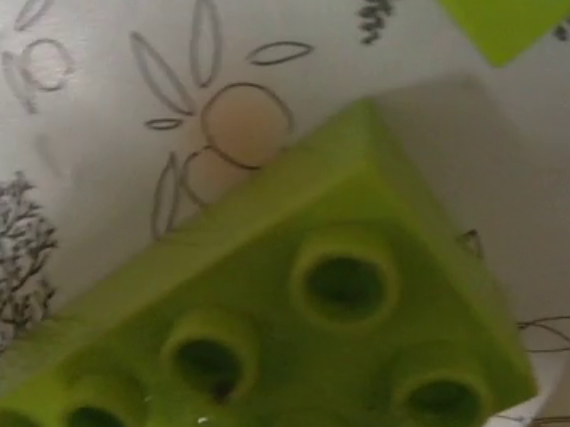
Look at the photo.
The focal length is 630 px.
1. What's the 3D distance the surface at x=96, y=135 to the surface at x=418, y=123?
38 millimetres.
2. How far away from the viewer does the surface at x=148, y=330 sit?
64 millimetres.
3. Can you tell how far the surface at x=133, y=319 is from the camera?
64 millimetres.
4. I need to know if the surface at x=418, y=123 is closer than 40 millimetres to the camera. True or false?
False.
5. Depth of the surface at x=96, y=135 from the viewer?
75 millimetres.
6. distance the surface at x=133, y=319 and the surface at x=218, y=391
11 millimetres.
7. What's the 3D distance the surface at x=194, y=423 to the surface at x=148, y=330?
13 millimetres.
